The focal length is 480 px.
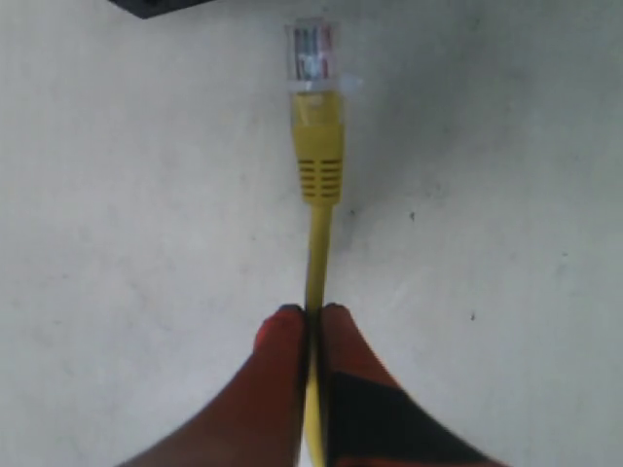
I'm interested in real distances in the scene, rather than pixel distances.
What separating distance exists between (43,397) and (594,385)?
0.182 meters

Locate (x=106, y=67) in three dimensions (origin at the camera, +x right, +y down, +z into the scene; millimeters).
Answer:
(-66, -47, 157)

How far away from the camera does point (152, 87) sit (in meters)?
0.156

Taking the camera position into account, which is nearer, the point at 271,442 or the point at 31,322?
the point at 271,442

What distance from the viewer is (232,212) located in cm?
15.6

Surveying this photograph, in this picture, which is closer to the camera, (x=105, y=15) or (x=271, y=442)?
(x=271, y=442)

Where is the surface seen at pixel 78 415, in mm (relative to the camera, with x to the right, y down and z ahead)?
(-80, 70, 167)

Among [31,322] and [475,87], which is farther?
[31,322]

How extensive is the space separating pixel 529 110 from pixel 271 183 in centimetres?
8.2

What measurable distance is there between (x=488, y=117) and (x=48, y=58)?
0.466 ft

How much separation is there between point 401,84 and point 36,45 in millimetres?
119

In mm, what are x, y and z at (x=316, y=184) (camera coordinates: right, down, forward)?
(2, -6, 110)

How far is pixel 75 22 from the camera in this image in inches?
6.17

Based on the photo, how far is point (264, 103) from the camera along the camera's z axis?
0.499 feet

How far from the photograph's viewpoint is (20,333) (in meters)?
0.168

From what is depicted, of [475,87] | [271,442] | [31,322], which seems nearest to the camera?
[271,442]

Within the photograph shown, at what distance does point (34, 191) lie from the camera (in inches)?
6.44

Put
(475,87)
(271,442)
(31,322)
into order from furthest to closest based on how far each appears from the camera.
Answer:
1. (31,322)
2. (475,87)
3. (271,442)

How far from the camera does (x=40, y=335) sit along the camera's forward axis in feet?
0.548

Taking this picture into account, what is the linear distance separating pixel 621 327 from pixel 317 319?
4.09 inches

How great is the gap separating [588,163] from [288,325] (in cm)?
10.5

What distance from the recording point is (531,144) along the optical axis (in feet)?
0.477

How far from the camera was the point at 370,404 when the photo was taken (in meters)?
0.075
